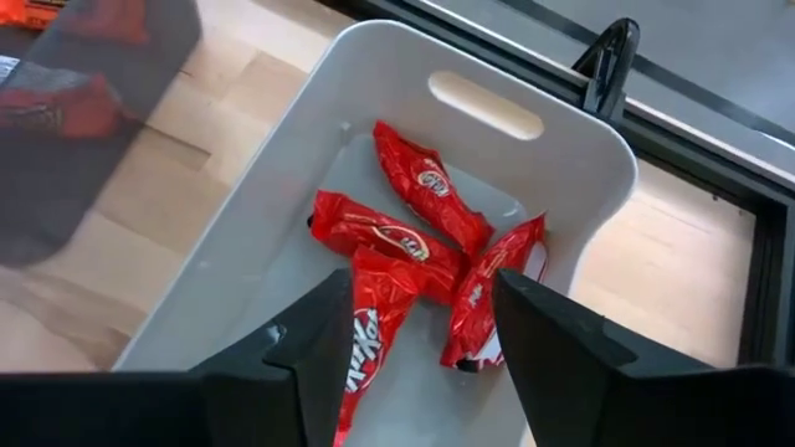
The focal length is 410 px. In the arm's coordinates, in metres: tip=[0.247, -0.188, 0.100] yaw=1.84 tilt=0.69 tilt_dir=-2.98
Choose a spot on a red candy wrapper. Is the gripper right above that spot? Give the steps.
Red candy wrapper: pixel (378, 325)
Where the gripper would land: (401, 318)
Error right in the image ~ -0.011 m
Error up in the image ~ -0.004 m
Image right, in the arm's axes = (cos(yaw), sin(yaw)) = (cos(1.84), sin(1.84)) = (-0.266, 0.964)
Image up, in the arm's axes = (-sin(yaw), cos(yaw)) = (-0.964, -0.266)
Move = error right * image right + error up * image up = -0.011 * (-0.266, 0.964) + (-0.004) * (-0.964, -0.266) = (0.007, -0.010) m
Target = tip + move = (0.247, -0.188) + (0.007, -0.010) = (0.254, -0.198) m
Length of the move = sqrt(0.007**2 + (-0.010)**2) = 0.012 m
Lined up (within 0.02 m)? 0.012 < 0.02, so yes
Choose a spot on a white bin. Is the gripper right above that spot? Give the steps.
White bin: pixel (497, 118)
Where the gripper would land: (401, 318)
Error right in the image ~ 0.046 m
Error up in the image ~ 0.095 m
Image right, in the arm's axes = (cos(yaw), sin(yaw)) = (cos(1.84), sin(1.84)) = (-0.266, 0.964)
Image up, in the arm's axes = (-sin(yaw), cos(yaw)) = (-0.964, -0.266)
Move = error right * image right + error up * image up = 0.046 * (-0.266, 0.964) + 0.095 * (-0.964, -0.266) = (-0.104, 0.019) m
Target = tip + move = (0.247, -0.188) + (-0.104, 0.019) = (0.143, -0.169) m
Length of the move = sqrt((-0.104)**2 + 0.019**2) = 0.106 m
Lined up (within 0.02 m)? 0.106 >= 0.02, so no
